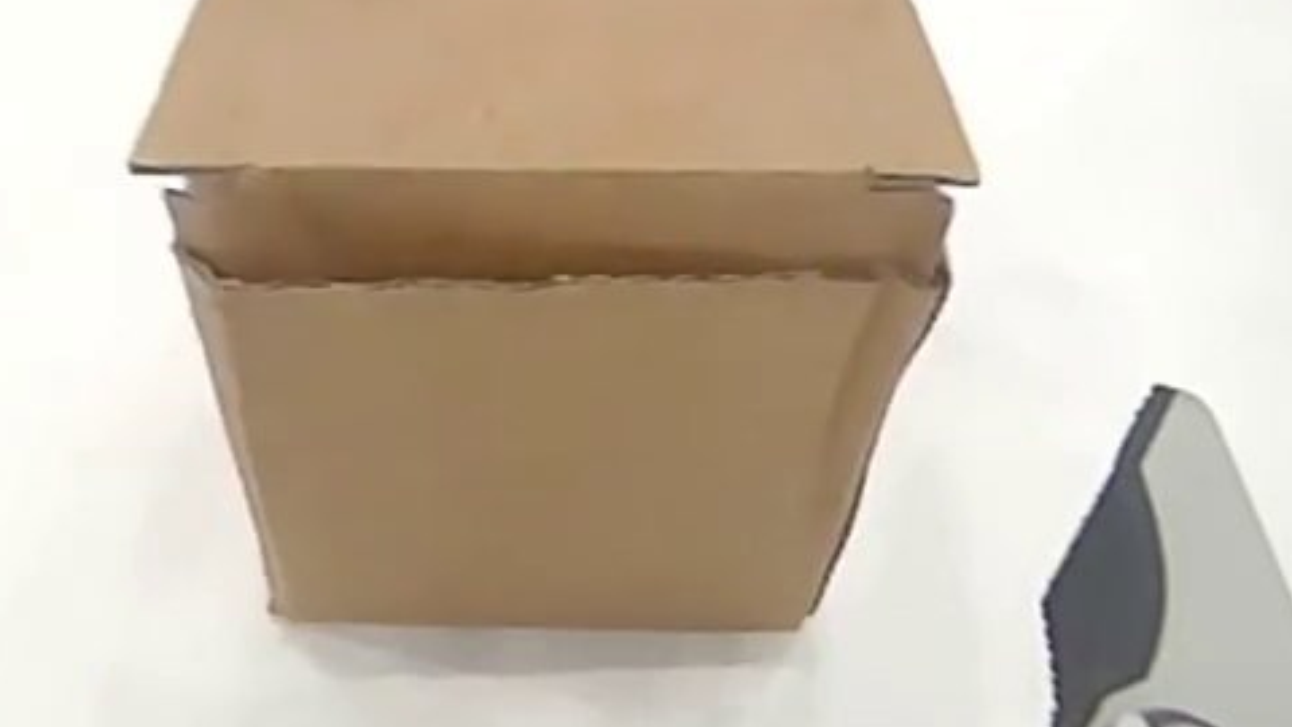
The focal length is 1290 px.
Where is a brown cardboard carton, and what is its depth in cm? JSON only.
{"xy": [569, 154], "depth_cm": 12.7}
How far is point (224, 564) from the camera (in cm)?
20.3
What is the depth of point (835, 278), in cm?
13.3
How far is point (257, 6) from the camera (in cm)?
14.5
